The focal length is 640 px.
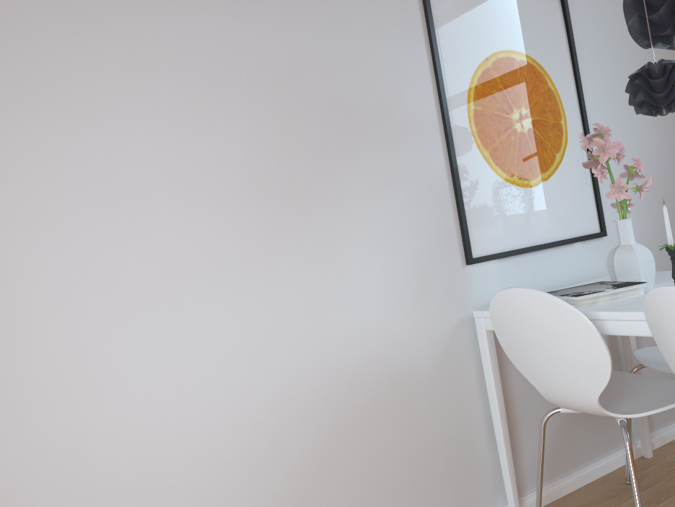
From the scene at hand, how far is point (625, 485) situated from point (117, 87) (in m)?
2.30

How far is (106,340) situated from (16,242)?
335 millimetres

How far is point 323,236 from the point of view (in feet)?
6.65

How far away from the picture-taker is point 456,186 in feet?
7.63

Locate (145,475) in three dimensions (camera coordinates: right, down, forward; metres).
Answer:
(-0.51, 0.59, 1.68)

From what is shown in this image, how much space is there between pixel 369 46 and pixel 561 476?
1.77 meters

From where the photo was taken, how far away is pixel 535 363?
204 cm

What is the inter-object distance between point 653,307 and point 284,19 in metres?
1.35

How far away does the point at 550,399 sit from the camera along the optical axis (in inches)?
82.3

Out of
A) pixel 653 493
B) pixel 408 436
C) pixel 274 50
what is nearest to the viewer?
pixel 274 50

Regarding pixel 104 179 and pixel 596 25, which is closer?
pixel 104 179

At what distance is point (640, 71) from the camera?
6.08 ft

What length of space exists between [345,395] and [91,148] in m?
1.06

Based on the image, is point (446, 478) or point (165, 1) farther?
point (446, 478)

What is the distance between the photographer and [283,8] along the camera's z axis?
2.01 m

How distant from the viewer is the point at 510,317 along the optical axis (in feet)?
6.67

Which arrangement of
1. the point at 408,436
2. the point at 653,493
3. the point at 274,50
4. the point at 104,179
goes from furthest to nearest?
1. the point at 653,493
2. the point at 408,436
3. the point at 274,50
4. the point at 104,179

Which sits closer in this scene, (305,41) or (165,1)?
(165,1)

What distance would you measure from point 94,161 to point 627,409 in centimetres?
173

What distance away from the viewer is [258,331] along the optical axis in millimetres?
1884

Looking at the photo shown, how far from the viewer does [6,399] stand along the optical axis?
59.6 inches

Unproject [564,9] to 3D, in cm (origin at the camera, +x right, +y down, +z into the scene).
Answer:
(96, -104, 274)

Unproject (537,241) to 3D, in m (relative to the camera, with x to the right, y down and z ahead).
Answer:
(0.78, -0.05, 2.54)
